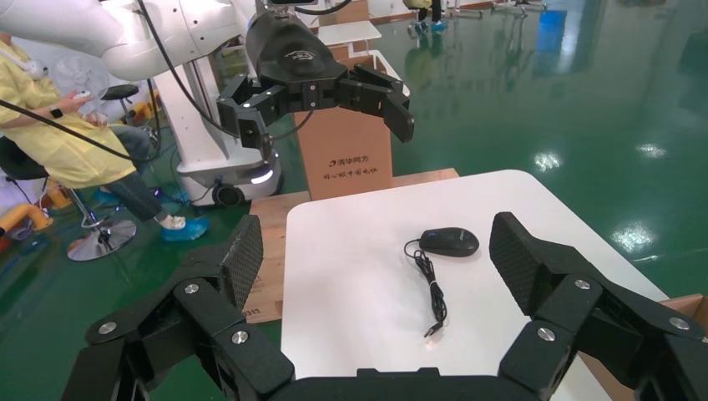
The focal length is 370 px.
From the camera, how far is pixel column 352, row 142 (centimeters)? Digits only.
156.0

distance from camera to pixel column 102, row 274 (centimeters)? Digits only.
202.7

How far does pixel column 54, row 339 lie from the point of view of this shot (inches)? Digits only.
66.3

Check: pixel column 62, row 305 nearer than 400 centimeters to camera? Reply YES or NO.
YES.

